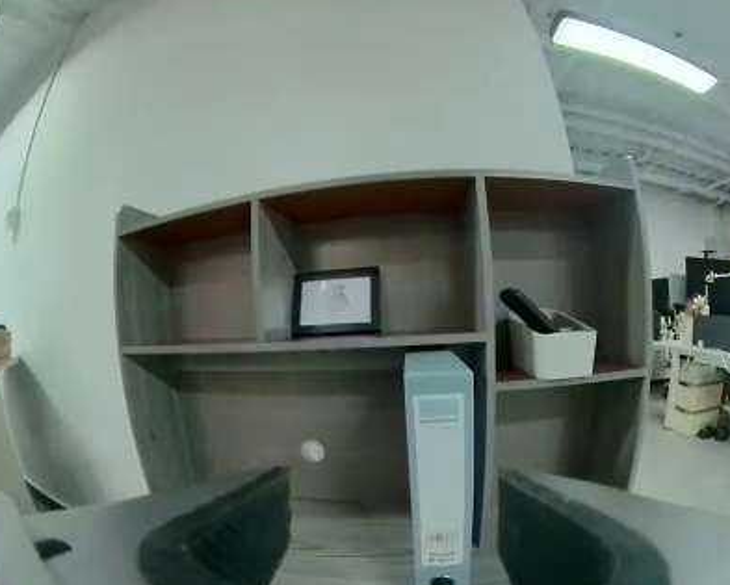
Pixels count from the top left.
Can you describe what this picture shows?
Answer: A robot gripper faces a grey wooden shelf unit against a white wall, with a few office items on its shelves and part of an office visible to the right.
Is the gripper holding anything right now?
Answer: No, its jaws look open and empty.
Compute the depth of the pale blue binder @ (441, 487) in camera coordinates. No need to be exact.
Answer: Approximately 0.20m
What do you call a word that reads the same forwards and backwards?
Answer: A palindrome.
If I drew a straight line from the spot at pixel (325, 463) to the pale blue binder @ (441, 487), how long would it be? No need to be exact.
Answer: Approximately 0.34m
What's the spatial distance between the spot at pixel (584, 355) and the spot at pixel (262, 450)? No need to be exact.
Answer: Approximately 0.58m
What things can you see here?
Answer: Shelf unit, picture frame, blue binder, white container with a dark object in it, ceiling light, desk, gripper jaws.
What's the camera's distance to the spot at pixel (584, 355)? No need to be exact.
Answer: Approximately 0.30m
